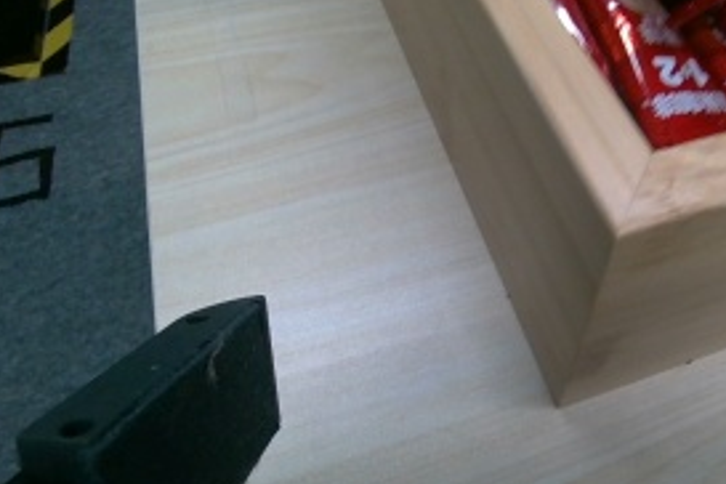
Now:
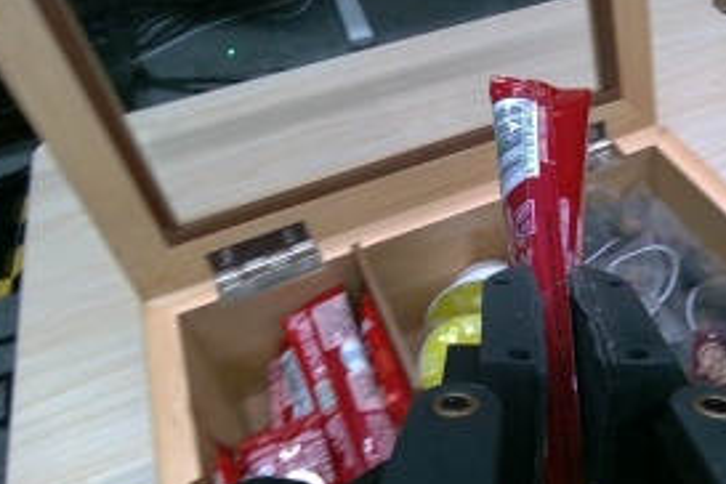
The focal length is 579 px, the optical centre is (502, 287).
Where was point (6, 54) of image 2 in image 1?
out of view
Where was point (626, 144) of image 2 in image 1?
out of view
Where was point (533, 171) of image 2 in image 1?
out of view
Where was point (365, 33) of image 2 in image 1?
out of view
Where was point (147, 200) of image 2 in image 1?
out of view
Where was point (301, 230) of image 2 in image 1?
out of view
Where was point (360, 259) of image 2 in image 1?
out of view
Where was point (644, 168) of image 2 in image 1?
out of view
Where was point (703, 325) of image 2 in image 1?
out of view
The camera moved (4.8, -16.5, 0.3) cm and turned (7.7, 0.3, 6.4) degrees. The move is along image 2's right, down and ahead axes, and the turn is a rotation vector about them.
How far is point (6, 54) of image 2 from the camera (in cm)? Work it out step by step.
In image 1: out of view, so can't triangulate
Depth: about 16.7 cm
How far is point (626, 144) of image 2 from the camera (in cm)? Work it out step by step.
In image 1: out of view, so can't triangulate
Depth: about 25.8 cm
